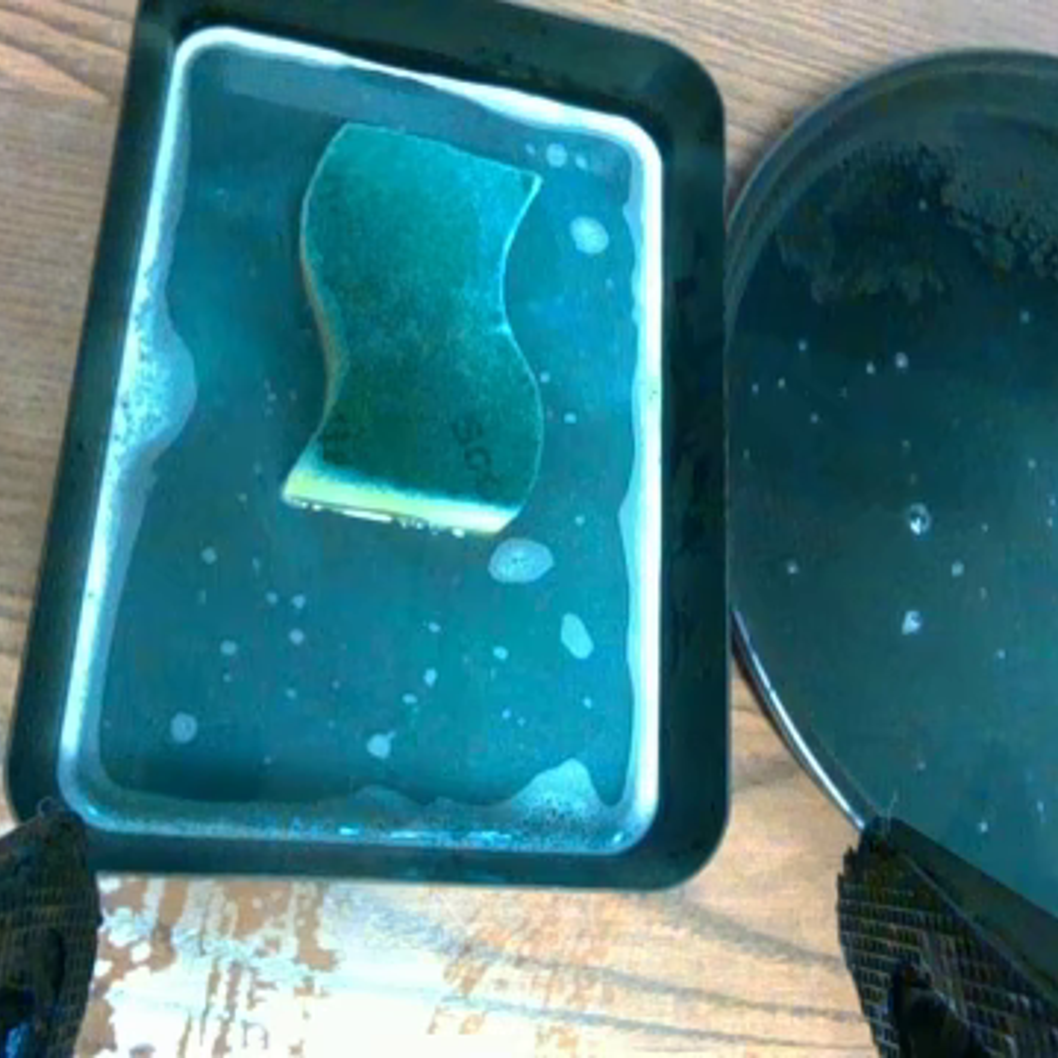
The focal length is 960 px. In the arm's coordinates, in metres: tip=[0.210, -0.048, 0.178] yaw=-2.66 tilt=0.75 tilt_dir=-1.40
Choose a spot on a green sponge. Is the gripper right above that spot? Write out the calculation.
Green sponge: at (421, 456)
Where the gripper would land: (286, 807)
Gap right in the picture ≈ 0.031 m
Gap up in the picture ≈ 0.096 m
Picture right, in the arm's axes = (cos(yaw), sin(yaw)) = (cos(-2.66), sin(-2.66)) = (-0.886, -0.463)
Picture up, in the arm's axes = (-sin(yaw), cos(yaw)) = (0.463, -0.886)
Move = gap right × picture right + gap up × picture up = 0.031 × (-0.886, -0.463) + 0.096 × (0.463, -0.886) = (0.017, -0.099) m
New position = tip + move = (0.210, -0.048) + (0.017, -0.099) = (0.227, -0.147) m
Length of the move = √(0.017² + (-0.099)²) = 0.100 m
Lined up (within 0.02 m)? 0.100 ≥ 0.02, so no
